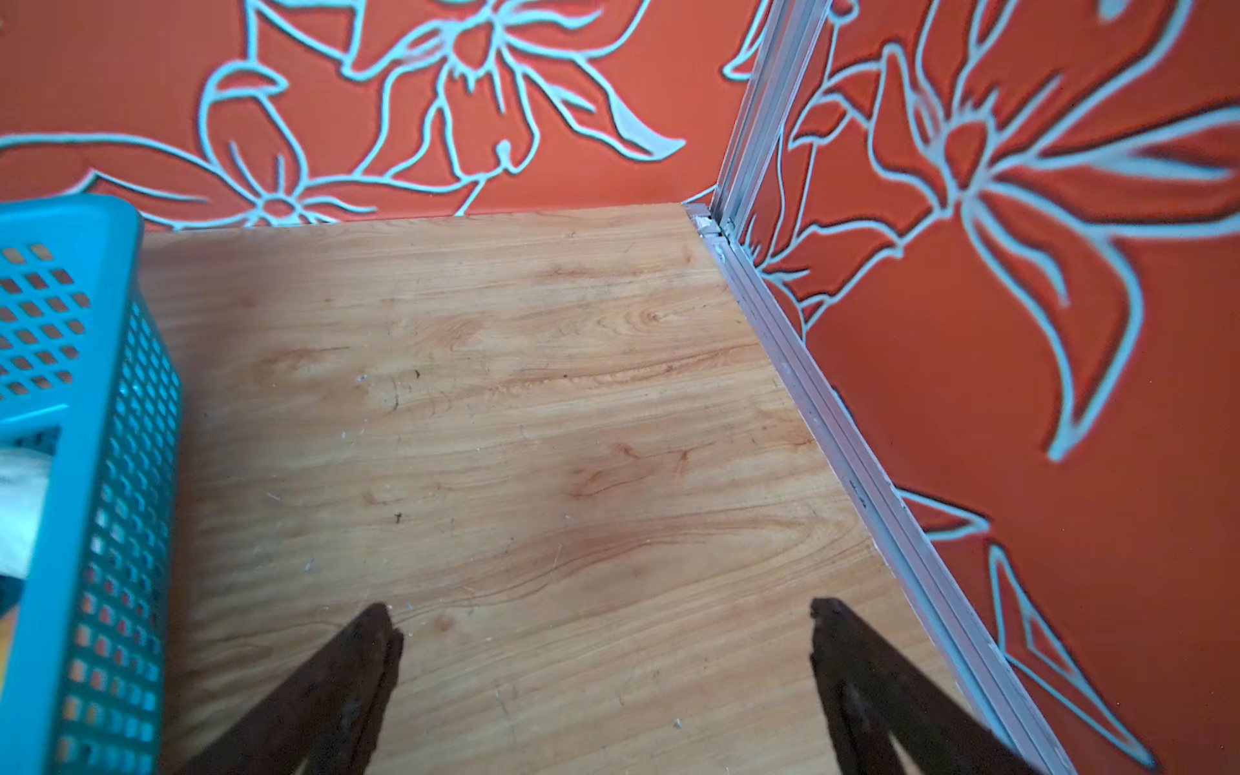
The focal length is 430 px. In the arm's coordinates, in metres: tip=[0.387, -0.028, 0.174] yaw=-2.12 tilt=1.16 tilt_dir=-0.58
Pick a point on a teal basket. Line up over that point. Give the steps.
Teal basket: pixel (123, 453)
Going straight down, the gripper lands at: (580, 696)
Error right in the picture ≈ -0.206 m
Error up in the picture ≈ 0.078 m
Picture right, in the arm's axes = (cos(yaw), sin(yaw)) = (cos(-2.12), sin(-2.12)) = (-0.522, -0.853)
Picture up, in the arm's axes = (-sin(yaw), cos(yaw)) = (0.853, -0.522)
Move = error right × picture right + error up × picture up = -0.206 × (-0.522, -0.853) + 0.078 × (0.853, -0.522) = (0.174, 0.135) m
New position = tip + move = (0.387, -0.028) + (0.174, 0.135) = (0.561, 0.107) m
Length of the move = √(0.174² + 0.135²) = 0.220 m
Lined up before the move (within 0.02 m)? 0.220 ≥ 0.02, so no
